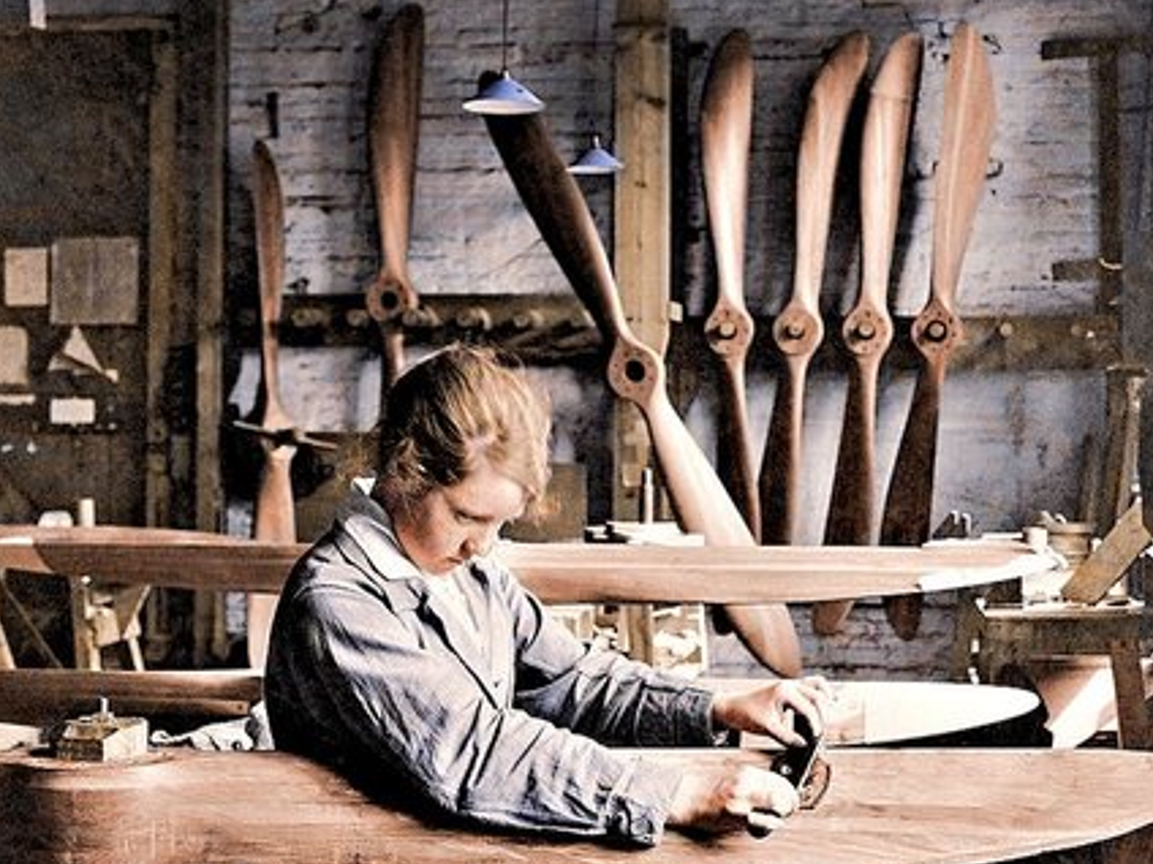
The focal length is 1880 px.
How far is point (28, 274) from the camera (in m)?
7.801
